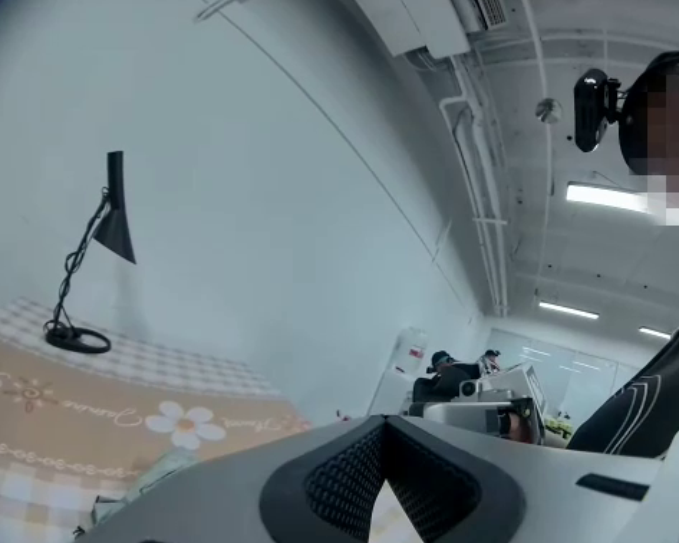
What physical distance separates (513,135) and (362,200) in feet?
6.839

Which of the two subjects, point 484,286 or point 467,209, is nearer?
point 467,209

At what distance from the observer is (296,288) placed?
1211 millimetres

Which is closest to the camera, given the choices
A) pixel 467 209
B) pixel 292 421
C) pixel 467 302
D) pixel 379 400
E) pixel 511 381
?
pixel 511 381

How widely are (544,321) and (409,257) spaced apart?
13.309ft

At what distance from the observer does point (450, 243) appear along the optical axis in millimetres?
2472

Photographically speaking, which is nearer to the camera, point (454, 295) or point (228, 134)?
point (228, 134)

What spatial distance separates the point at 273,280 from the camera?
1.122 meters

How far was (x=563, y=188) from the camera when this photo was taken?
5.893 ft

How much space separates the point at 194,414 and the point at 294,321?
0.792m

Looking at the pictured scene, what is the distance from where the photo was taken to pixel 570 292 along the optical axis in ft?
8.880

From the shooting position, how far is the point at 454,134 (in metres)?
1.466

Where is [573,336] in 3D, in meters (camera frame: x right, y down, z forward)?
(4.610, 1.137, 2.641)

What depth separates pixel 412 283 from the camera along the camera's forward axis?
1.991 meters

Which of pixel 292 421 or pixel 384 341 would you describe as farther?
pixel 384 341

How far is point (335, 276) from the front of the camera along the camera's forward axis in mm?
1382

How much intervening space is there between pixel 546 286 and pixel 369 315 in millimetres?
4114

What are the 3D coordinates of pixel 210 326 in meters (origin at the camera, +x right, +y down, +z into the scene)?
(-0.592, 0.230, 0.921)

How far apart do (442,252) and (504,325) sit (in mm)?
3266

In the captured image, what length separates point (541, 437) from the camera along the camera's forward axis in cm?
10.8

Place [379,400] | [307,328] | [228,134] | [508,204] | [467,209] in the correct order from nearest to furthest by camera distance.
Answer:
[228,134] < [307,328] < [379,400] < [508,204] < [467,209]

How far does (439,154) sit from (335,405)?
265.8 centimetres

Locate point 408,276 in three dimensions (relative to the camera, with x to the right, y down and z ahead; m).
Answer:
(0.629, 0.037, 1.926)
